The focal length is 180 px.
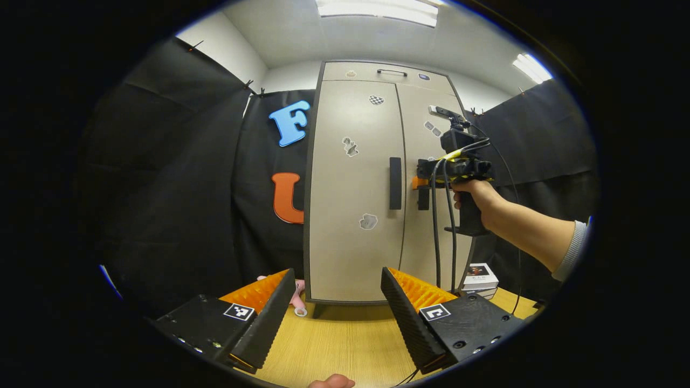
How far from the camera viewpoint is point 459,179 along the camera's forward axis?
9.48 inches

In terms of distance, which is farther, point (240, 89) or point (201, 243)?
point (240, 89)

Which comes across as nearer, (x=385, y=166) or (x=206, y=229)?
(x=385, y=166)

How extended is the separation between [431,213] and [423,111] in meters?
0.33

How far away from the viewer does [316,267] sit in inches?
16.33

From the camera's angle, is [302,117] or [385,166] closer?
[385,166]

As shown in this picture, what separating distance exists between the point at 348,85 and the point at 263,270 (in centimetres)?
104.2

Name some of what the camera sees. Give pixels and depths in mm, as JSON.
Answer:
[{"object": "cabinet", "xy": [345, 226], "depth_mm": 411}]

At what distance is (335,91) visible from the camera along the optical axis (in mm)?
417

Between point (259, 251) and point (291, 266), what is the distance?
19.9 centimetres

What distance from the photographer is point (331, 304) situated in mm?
419

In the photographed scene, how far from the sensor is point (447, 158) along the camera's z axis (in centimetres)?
22.6

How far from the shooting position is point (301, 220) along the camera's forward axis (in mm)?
830

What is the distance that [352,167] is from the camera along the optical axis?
0.41 meters

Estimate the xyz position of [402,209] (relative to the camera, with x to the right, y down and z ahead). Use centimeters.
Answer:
(14.4, 3.6, 40.8)

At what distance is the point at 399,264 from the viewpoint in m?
0.41

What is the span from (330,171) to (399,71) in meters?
0.46

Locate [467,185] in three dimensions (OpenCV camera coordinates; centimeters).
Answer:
(19.7, -2.0, 22.4)
